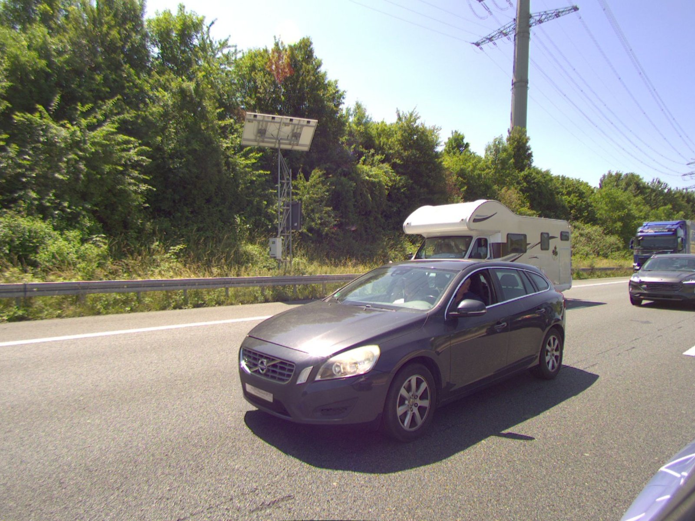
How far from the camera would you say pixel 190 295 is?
12.7 meters

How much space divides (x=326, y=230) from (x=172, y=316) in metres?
11.3

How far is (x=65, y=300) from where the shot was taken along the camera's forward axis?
34.3 ft

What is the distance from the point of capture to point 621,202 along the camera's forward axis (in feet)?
185

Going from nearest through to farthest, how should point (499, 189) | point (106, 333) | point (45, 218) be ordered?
1. point (106, 333)
2. point (45, 218)
3. point (499, 189)

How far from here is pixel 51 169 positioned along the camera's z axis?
1409 cm

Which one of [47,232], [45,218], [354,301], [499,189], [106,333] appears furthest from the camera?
[499,189]

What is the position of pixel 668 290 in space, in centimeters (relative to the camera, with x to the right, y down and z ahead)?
(954, 85, 1332)

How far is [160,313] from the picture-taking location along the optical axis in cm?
1067

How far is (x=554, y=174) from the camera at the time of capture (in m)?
54.9

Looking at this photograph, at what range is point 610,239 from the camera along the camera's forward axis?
49.3 metres

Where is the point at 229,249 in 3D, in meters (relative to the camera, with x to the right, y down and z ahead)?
(-4.78, -0.42, 17.16)

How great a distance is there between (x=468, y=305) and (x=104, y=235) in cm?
1437

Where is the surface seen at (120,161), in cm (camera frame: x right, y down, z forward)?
(-861, -359, 1588)

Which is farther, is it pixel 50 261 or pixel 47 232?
pixel 47 232

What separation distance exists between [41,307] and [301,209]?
40.1ft

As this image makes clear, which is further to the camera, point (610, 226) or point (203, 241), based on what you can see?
point (610, 226)

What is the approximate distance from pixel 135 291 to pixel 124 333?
14.4ft

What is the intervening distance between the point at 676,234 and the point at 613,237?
2637cm

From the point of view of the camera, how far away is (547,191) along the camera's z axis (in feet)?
167

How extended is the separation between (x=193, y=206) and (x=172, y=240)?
10.1 feet

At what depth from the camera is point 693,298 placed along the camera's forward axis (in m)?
13.1

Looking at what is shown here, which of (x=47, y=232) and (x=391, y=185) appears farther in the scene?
(x=391, y=185)
